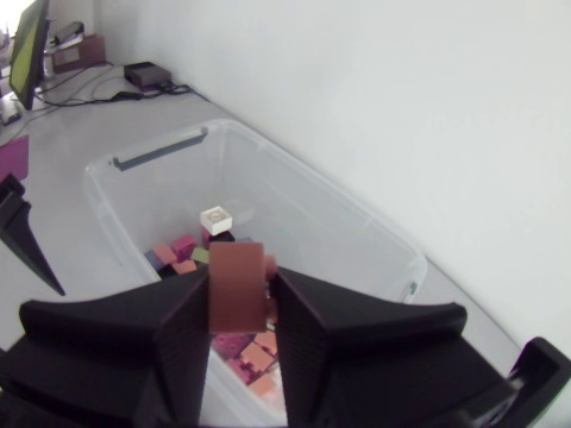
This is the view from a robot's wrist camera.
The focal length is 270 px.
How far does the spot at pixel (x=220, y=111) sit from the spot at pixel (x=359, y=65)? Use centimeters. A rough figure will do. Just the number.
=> 45
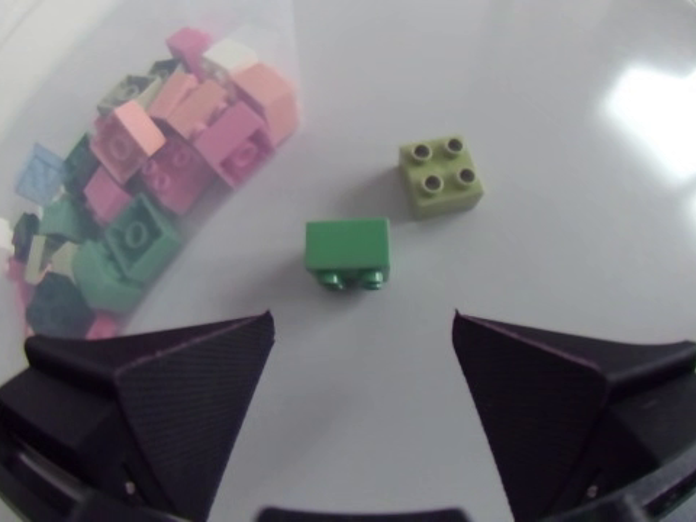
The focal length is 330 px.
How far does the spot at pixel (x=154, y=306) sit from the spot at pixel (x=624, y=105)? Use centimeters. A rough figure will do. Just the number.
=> 33
